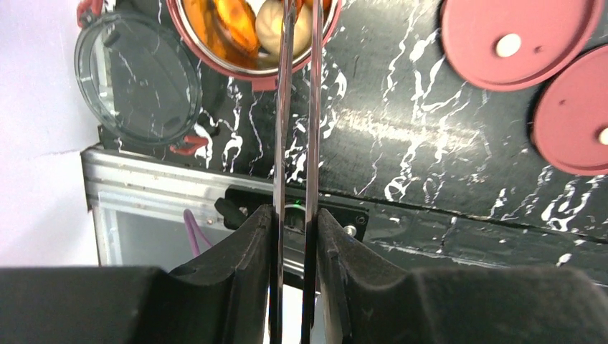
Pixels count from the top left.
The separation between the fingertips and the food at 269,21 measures two hundred twenty-eight millimetres.
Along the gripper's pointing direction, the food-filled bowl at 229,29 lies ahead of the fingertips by two hundred forty-five millimetres.
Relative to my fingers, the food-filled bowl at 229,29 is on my left.
